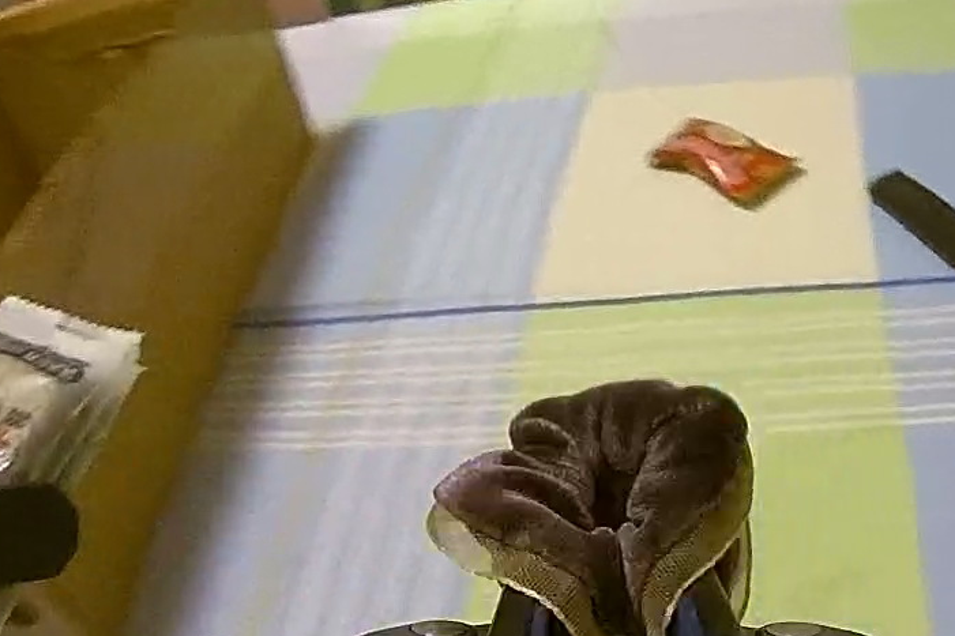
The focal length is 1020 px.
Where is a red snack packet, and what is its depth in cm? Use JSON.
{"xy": [714, 151], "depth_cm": 47.6}
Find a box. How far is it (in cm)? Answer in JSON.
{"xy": [93, 139], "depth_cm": 33.9}
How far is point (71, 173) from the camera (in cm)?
32.5
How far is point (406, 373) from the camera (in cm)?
41.8
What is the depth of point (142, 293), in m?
0.37
